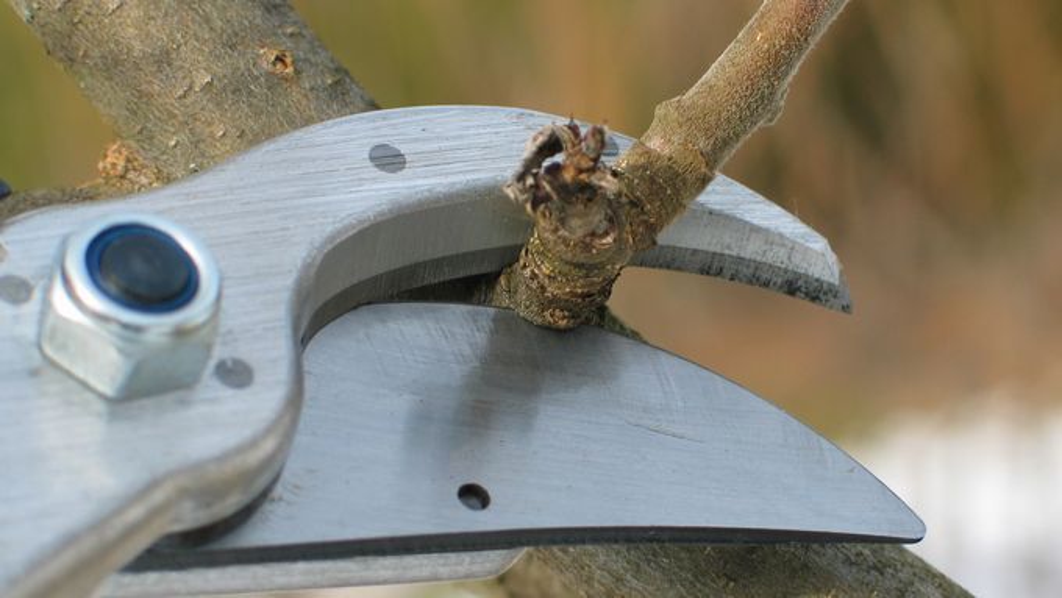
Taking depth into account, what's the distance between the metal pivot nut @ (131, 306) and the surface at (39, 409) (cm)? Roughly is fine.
1 centimeter.
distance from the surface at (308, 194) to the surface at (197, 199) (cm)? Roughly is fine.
1 centimeter.
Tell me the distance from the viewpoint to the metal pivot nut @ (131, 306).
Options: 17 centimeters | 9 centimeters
17 centimeters
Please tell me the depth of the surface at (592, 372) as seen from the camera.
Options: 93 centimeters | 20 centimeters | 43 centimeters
20 centimeters
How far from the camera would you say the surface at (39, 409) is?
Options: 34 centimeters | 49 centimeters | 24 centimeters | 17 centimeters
17 centimeters
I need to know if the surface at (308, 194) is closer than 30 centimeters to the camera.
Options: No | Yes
Yes
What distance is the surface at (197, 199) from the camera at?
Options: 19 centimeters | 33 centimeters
19 centimeters
